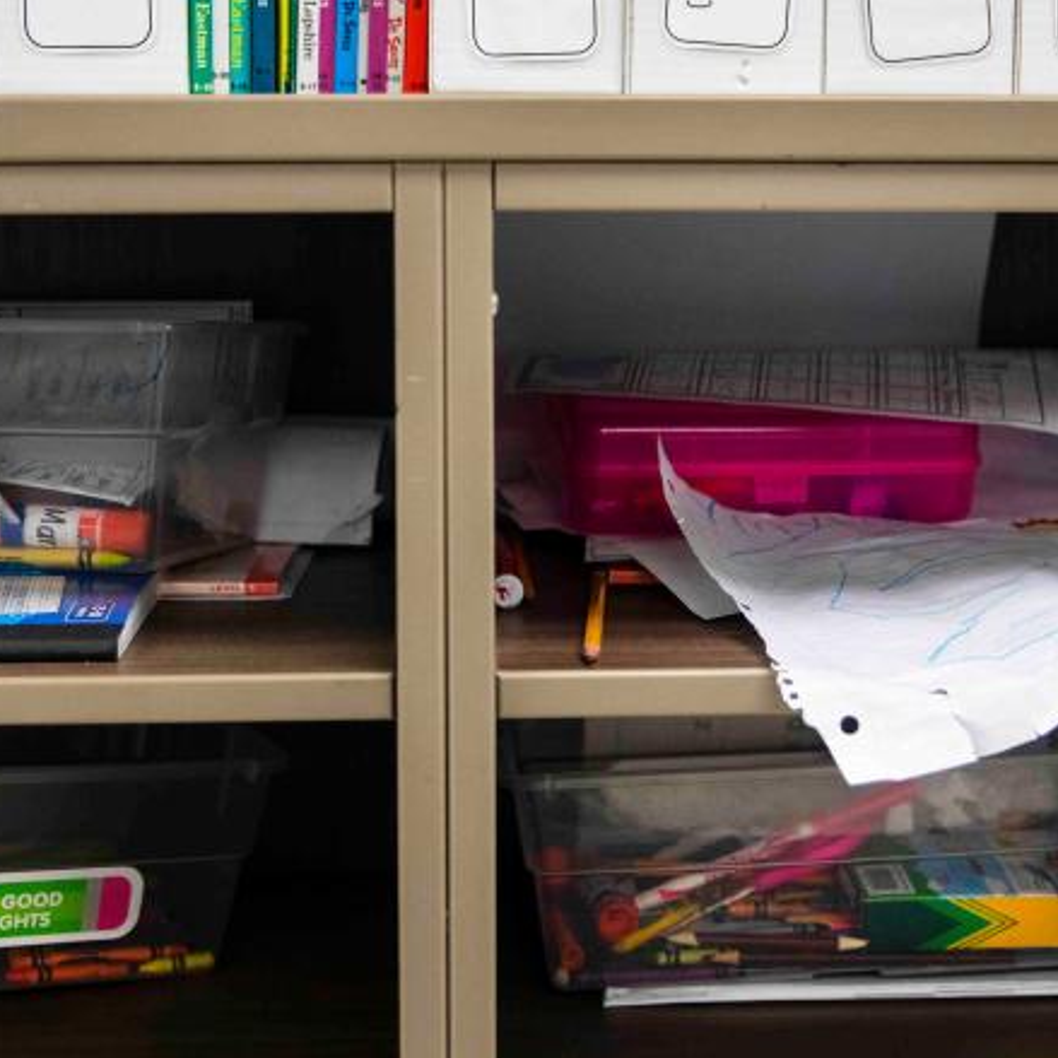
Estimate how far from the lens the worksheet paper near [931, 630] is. About 29.5 inches
